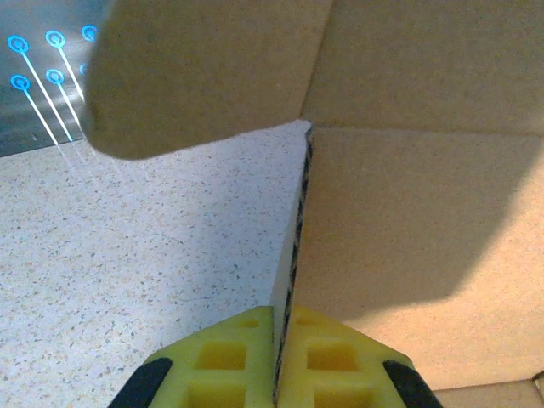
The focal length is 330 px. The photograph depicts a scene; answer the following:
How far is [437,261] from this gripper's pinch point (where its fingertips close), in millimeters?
50

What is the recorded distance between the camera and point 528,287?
0.12 m

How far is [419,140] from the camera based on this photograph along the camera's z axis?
6.4cm

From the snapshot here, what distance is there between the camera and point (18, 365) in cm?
24.5

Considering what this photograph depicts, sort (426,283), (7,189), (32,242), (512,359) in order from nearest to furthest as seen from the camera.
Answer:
(426,283) → (512,359) → (32,242) → (7,189)

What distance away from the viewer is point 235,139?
0.43 meters

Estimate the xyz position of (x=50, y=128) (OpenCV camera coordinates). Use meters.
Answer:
(-0.283, -0.096, 0.418)

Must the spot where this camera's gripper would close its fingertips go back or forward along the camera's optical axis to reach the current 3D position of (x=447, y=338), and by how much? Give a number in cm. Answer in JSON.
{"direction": "forward", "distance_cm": 4.9}

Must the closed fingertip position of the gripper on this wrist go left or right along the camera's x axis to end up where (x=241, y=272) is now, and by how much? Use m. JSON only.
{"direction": "left", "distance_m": 0.028}

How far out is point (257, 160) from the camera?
40.2 centimetres

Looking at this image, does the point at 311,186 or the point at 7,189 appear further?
the point at 7,189

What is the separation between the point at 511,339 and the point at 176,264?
249mm

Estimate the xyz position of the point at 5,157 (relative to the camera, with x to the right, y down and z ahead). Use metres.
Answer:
(-0.342, -0.059, 0.420)

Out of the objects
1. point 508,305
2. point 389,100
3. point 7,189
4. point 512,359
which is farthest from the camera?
point 7,189

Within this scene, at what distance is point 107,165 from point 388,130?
40.9 cm

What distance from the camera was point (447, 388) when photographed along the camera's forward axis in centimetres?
20.7

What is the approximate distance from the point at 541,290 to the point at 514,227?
51 millimetres

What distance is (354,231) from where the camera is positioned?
8.0cm

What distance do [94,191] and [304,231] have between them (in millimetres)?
362

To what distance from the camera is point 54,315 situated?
0.27 meters

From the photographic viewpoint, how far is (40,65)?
1.216 feet

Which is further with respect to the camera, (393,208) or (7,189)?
(7,189)

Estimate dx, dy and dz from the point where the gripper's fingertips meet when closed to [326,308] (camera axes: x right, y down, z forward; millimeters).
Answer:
(16, 0, 13)

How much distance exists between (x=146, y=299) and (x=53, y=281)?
9.2 centimetres

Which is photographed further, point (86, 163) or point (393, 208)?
point (86, 163)

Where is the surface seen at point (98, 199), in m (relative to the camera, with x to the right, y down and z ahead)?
(-0.192, -0.005, 0.363)

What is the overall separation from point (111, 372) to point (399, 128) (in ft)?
0.87
